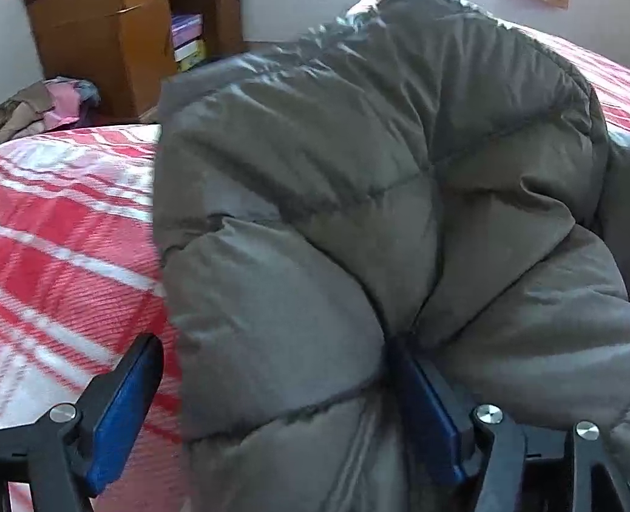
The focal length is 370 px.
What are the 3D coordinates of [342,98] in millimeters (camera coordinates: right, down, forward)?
(10, -52, 116)

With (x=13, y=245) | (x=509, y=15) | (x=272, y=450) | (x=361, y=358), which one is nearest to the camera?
(x=272, y=450)

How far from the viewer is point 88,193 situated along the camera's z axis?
196 mm

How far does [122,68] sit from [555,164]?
57.25 inches

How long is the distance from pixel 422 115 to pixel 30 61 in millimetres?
1773

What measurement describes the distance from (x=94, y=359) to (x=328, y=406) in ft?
0.338

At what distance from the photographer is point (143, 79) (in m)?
1.239

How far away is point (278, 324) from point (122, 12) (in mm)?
1406

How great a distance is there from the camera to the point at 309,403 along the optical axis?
0.287 ft

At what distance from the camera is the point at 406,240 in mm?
117

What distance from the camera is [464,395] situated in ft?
0.271

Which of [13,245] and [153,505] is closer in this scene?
[153,505]

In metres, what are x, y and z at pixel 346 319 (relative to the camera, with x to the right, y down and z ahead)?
(0.009, 0.018, 0.105)

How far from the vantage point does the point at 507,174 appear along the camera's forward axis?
0.400ft

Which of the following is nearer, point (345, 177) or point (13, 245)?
point (345, 177)

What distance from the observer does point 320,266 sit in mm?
108

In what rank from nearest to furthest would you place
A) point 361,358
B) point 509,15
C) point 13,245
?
point 361,358 < point 13,245 < point 509,15

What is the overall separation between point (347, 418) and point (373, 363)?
0.020 metres

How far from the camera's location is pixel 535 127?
127 mm

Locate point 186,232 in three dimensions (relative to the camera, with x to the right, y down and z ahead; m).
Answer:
(-0.039, -0.007, 0.107)

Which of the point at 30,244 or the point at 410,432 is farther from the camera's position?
the point at 30,244

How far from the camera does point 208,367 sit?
89mm

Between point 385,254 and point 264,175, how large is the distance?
4.4 cm
